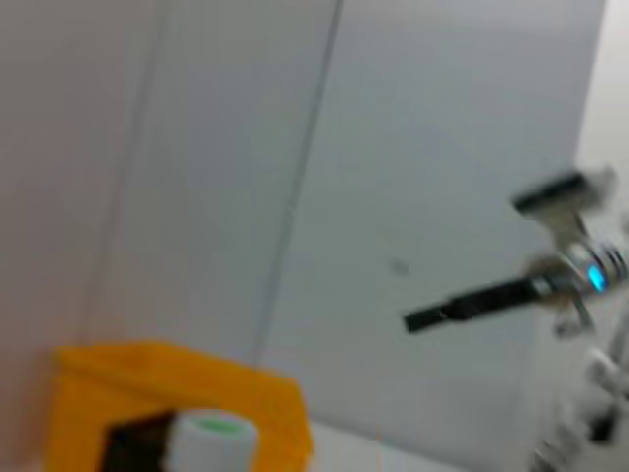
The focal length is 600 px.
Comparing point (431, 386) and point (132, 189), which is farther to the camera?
point (431, 386)

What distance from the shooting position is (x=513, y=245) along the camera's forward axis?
2.850ft

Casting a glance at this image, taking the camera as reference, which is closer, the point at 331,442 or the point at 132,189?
the point at 132,189

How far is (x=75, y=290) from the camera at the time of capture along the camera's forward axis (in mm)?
542

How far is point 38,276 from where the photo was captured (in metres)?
0.504

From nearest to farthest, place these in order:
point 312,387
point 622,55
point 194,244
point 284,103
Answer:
point 194,244 < point 284,103 < point 312,387 < point 622,55

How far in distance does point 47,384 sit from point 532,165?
691 mm

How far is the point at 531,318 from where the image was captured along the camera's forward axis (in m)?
0.848

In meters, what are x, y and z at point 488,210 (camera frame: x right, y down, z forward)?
(0.267, -0.042, 0.888)

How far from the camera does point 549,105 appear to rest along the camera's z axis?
875 millimetres

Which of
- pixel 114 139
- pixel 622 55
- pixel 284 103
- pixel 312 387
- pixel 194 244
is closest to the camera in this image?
pixel 114 139

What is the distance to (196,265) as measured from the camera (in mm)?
698

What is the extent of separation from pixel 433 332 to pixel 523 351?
12.5cm

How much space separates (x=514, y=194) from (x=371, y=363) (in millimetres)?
331

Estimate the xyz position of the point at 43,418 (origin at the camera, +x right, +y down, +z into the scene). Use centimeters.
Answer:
(-23.4, 15.9, 53.6)

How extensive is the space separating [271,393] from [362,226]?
399mm

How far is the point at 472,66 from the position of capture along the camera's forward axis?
3.045 ft

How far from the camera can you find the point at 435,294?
0.901 m

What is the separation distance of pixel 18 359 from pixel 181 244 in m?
0.215

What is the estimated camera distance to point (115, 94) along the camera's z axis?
544mm

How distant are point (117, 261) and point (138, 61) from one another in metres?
0.190

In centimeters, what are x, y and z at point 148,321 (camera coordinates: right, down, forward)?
(-17.0, 8.8, 64.1)

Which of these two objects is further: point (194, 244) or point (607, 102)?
point (607, 102)
